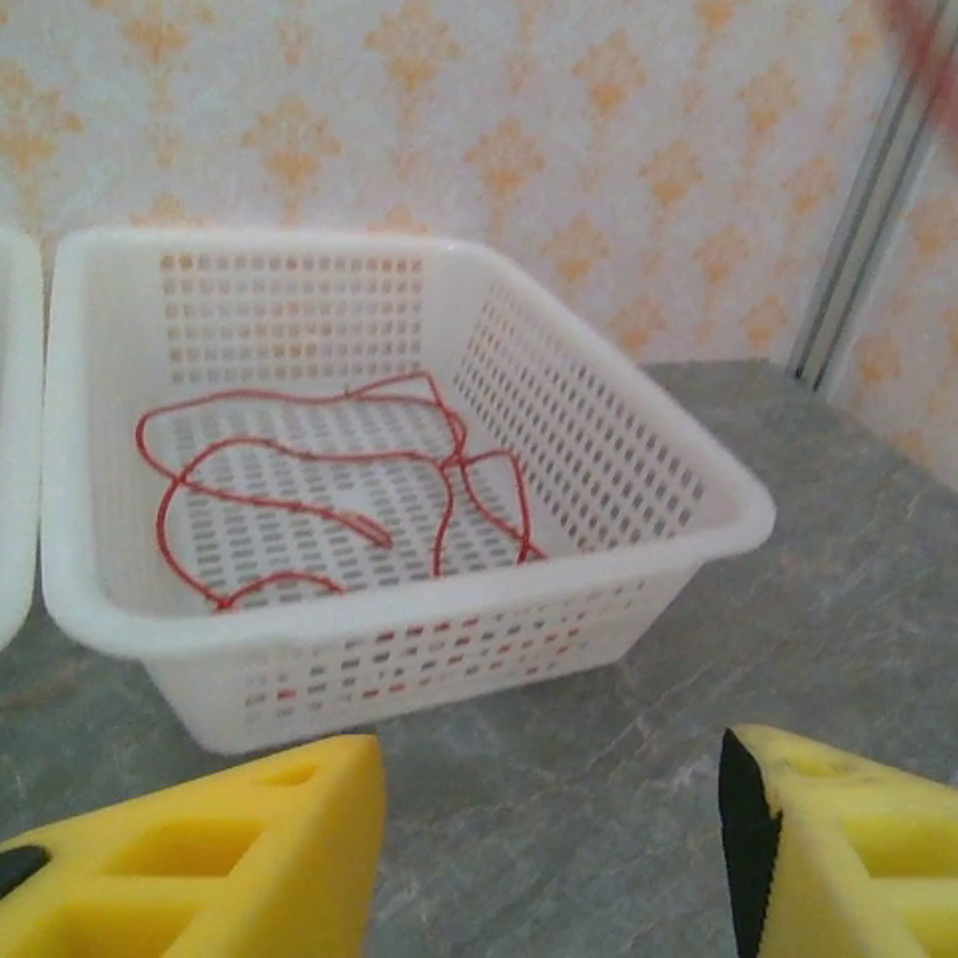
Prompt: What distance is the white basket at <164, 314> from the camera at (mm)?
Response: Close to 472 mm.

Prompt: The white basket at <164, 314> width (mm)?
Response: I'd estimate 264 mm.

